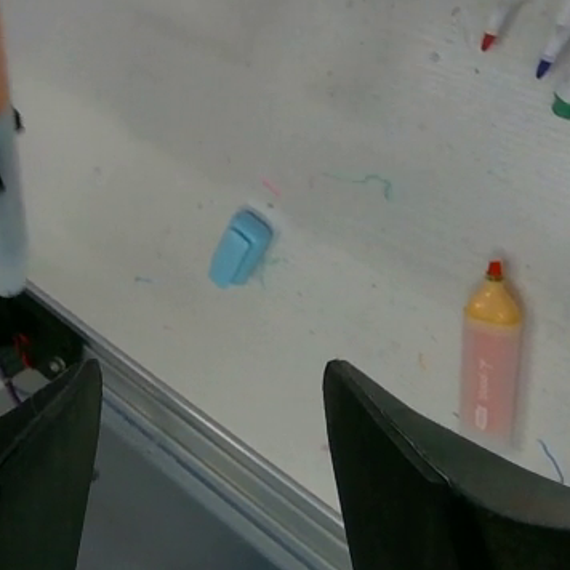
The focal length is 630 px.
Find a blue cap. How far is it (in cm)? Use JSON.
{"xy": [240, 247], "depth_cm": 33.6}
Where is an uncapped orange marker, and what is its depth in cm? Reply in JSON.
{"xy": [490, 349], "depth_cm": 27.1}
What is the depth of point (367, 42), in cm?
26.4
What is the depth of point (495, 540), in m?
0.062
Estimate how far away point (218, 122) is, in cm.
33.4
